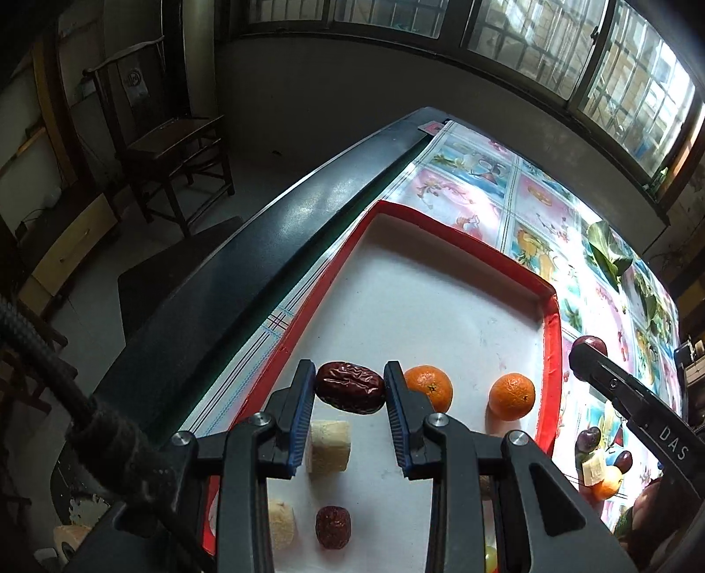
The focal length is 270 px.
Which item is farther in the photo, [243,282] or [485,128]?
[485,128]

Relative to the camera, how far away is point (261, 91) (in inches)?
45.58

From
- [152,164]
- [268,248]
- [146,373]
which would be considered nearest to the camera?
[146,373]

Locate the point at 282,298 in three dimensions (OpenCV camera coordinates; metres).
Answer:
(-0.051, 0.000, 0.202)

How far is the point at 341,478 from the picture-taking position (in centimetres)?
13.8

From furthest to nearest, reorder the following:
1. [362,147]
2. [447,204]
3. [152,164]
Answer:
[152,164], [362,147], [447,204]

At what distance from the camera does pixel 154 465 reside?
0.05 meters

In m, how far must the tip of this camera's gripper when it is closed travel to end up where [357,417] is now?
0.05

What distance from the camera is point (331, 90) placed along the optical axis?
106.2cm

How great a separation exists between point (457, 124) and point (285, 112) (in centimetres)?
122.8

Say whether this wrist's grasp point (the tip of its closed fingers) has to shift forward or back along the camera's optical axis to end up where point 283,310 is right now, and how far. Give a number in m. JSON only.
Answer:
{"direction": "forward", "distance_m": 0.066}

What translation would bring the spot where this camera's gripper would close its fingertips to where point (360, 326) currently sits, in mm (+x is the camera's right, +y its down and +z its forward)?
(8, -15, 64)

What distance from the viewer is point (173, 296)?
183 millimetres

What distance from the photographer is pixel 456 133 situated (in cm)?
40.0

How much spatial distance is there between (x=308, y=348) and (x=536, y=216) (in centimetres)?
37.6

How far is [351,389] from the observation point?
109 mm

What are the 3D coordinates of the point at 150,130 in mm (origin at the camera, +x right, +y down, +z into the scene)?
(-975, -823, 869)

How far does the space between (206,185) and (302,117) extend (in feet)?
2.18

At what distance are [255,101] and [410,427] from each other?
175.2 cm

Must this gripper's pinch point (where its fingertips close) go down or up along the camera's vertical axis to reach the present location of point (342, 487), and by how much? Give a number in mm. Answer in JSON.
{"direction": "down", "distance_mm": 79}

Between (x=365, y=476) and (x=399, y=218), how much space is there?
0.21 metres

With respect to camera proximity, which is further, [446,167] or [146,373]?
[446,167]

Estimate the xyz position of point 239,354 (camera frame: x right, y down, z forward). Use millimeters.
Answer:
(-76, 39, 174)

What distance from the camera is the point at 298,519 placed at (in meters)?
0.12

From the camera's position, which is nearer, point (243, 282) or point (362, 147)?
point (243, 282)

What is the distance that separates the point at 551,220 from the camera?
0.33 m

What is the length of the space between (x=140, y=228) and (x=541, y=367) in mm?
1639
